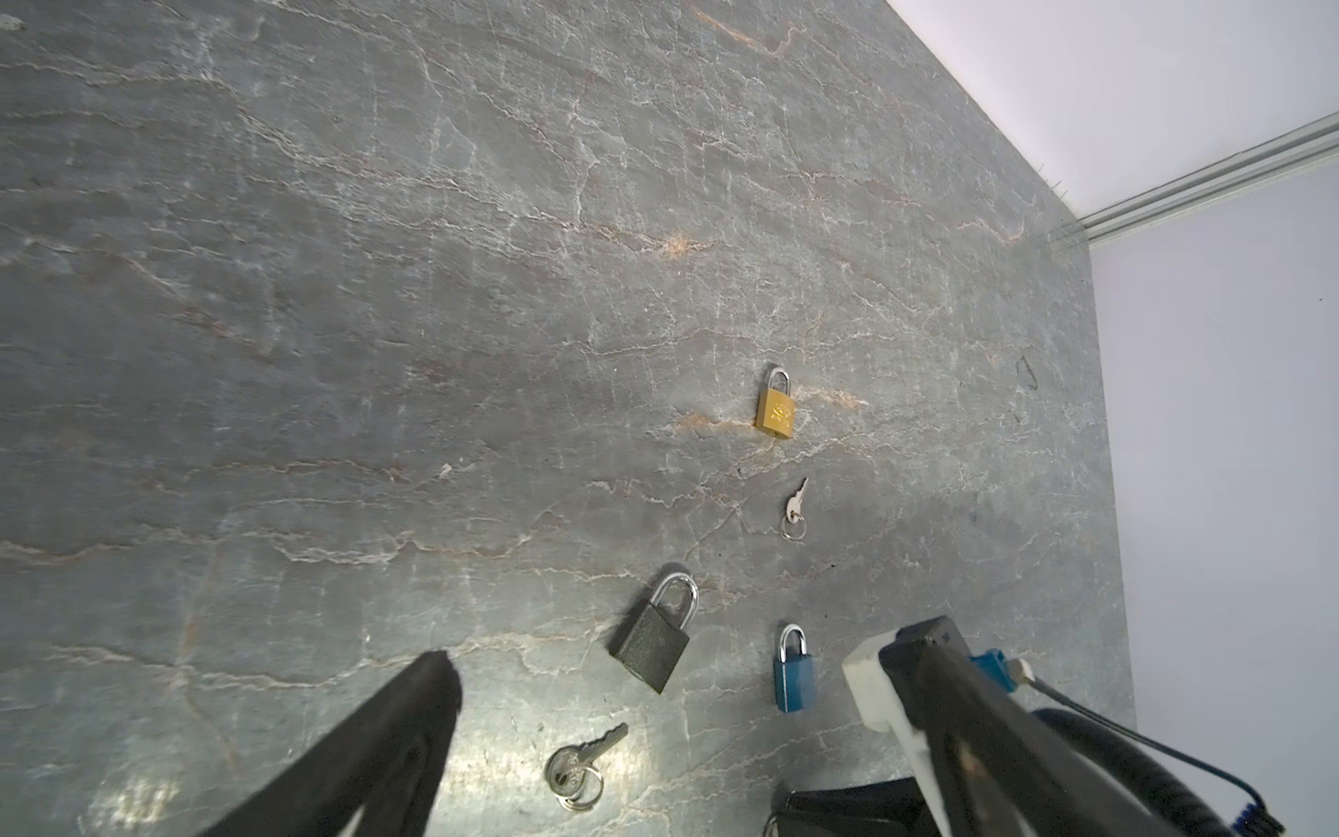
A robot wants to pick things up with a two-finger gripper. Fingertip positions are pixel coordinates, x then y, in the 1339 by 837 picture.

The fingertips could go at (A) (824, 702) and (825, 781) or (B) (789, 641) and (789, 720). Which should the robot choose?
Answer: B

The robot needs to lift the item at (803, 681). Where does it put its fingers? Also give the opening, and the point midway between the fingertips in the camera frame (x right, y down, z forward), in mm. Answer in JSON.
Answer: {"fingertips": [[762, 690], [817, 671]], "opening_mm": 45, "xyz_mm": [67, 148, 278]}

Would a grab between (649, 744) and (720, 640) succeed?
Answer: No

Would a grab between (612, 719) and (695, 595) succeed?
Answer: Yes

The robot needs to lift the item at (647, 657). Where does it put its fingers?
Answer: [[610, 609], [681, 674]]

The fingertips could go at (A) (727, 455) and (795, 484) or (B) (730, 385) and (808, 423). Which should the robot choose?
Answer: B

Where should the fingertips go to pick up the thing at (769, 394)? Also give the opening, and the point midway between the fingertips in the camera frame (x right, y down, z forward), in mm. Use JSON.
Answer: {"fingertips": [[743, 391], [796, 410]], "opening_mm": 45, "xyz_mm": [60, -7, 303]}

